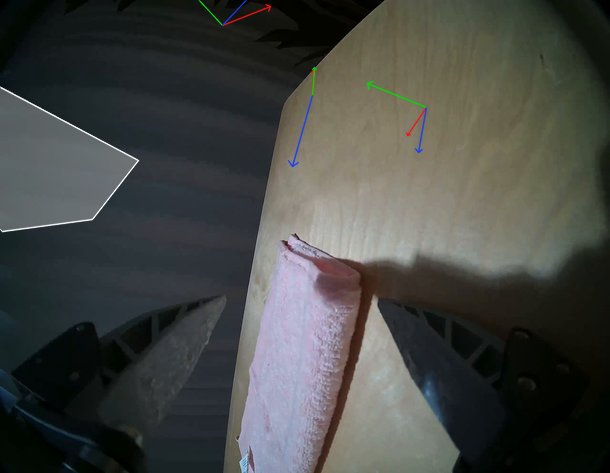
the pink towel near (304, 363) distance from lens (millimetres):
183
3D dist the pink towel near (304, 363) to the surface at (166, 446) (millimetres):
1476
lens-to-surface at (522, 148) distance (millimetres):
71
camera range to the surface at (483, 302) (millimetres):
79
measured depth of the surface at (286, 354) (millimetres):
219
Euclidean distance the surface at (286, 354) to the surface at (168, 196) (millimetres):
799
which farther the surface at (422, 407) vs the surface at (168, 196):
surface at (168, 196)
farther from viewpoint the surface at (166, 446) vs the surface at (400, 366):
surface at (166, 446)
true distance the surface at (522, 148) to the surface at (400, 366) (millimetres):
109
